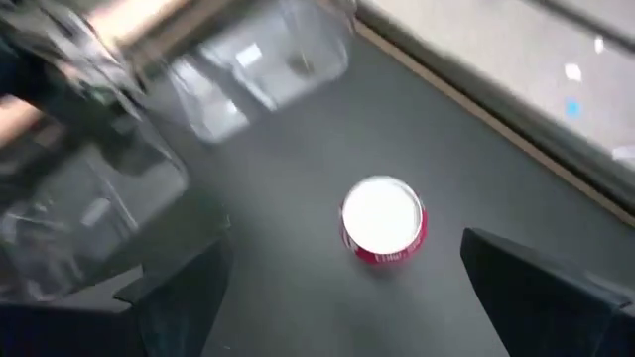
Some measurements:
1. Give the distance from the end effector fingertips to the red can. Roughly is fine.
121 millimeters.
